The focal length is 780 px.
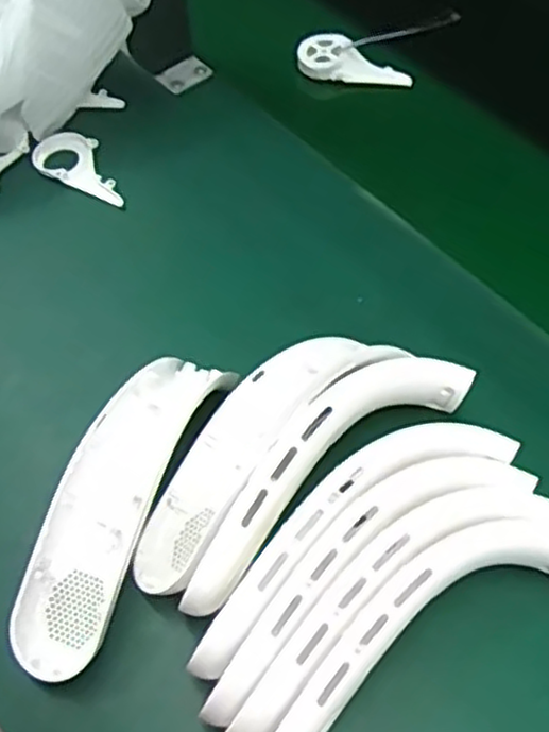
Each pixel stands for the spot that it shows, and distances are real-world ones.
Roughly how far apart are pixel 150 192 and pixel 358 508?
308 mm

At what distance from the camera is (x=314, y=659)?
355mm

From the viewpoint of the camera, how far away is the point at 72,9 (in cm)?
55.9

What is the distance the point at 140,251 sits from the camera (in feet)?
1.824

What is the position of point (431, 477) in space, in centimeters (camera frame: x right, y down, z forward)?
(8.0, 5.7, 40.4)

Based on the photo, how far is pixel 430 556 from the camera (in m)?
0.380

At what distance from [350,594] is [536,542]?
0.097 m

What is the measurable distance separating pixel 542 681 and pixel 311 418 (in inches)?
6.79

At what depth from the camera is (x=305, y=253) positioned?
1.793 feet

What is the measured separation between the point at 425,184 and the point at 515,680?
39.3 centimetres

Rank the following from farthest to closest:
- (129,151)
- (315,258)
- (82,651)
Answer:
(129,151), (315,258), (82,651)

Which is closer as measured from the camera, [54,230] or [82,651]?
[82,651]

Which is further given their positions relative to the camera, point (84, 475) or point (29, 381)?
point (29, 381)

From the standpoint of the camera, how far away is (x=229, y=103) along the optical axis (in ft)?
2.140

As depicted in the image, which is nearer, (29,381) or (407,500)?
(407,500)

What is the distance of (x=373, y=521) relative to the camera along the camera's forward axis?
0.392 metres

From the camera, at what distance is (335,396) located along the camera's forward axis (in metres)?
0.431

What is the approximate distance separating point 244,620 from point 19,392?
22.0 centimetres

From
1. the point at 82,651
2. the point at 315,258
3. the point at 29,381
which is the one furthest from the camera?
the point at 315,258

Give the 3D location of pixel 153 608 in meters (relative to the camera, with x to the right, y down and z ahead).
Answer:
(-0.064, 0.128, 0.407)

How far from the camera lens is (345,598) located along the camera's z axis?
370 mm

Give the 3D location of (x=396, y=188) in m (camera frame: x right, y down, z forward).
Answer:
(0.098, -0.143, 0.645)

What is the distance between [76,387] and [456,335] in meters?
0.243
